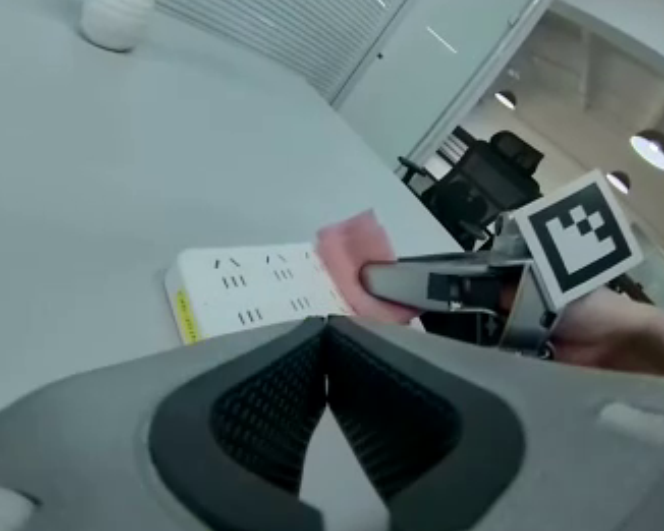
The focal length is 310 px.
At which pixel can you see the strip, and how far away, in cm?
(245, 287), 19.8 cm

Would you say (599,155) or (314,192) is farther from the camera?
(599,155)

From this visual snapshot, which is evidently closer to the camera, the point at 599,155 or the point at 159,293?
the point at 159,293

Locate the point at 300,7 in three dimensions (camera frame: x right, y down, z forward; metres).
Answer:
(-0.111, -0.832, 0.763)

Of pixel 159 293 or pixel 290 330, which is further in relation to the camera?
pixel 159 293

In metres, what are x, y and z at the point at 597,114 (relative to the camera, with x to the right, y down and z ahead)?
(4.001, -1.931, 3.301)

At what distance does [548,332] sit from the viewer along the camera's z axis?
17.6cm

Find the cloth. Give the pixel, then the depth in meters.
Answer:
(353, 251), 0.263 meters

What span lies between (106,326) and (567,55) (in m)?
5.184

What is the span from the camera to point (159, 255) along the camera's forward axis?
8.06 inches

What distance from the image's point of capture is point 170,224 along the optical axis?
0.226 metres

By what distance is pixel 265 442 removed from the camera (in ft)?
0.287

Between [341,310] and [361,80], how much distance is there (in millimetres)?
1354

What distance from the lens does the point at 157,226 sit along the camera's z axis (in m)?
0.217

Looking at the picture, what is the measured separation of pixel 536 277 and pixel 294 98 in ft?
2.283

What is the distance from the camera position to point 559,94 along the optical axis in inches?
136.83

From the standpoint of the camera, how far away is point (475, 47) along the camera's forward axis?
1397mm

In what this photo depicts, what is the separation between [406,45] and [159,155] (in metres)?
1.426

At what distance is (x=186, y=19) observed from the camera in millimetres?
629
